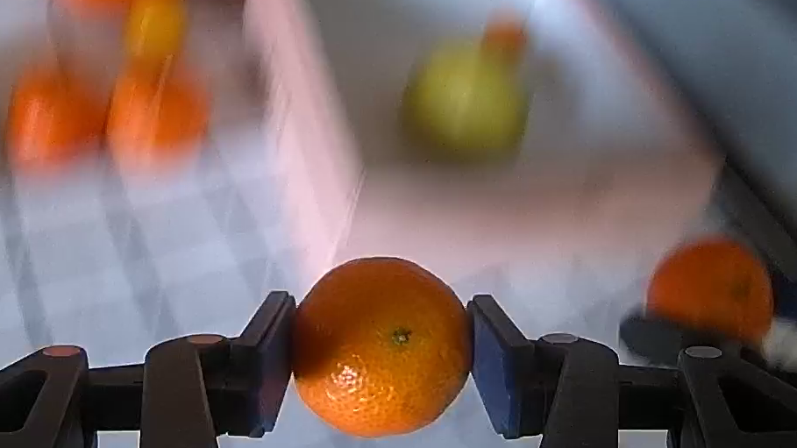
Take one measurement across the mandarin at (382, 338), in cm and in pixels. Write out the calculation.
Real size ≈ 3.9 cm
Edges: (382, 258), (382, 437)
Size in pixels = 437 − 258 = 179 px
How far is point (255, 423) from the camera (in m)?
0.098
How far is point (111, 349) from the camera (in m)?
0.220
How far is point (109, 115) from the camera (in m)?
0.265
